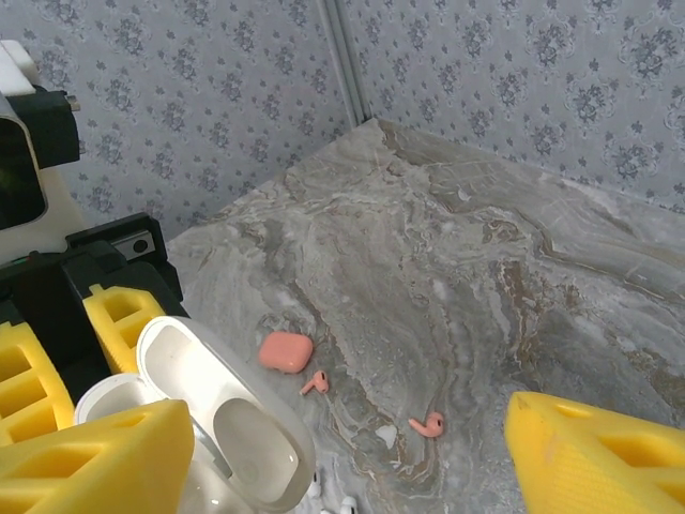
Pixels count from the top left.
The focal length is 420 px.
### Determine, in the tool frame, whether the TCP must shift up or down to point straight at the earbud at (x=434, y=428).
Move down.

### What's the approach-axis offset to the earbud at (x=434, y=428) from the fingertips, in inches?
The earbud at (x=434, y=428): 7.6 inches.

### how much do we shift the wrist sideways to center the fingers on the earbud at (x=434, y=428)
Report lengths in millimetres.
Probably 76 millimetres right.

